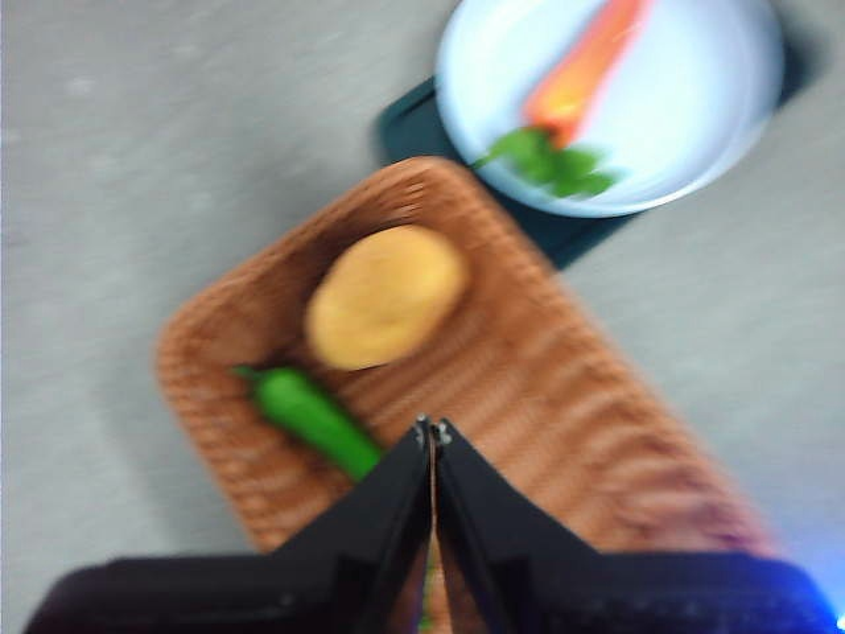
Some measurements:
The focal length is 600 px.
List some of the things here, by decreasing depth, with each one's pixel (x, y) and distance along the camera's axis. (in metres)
- dark green tray: [411, 126], 0.410 m
- white plate: [700, 82], 0.399 m
- orange carrot: [560, 105], 0.371 m
- brown basket: [519, 367], 0.352 m
- green chili pepper: [285, 396], 0.331 m
- yellow potato: [383, 297], 0.309 m

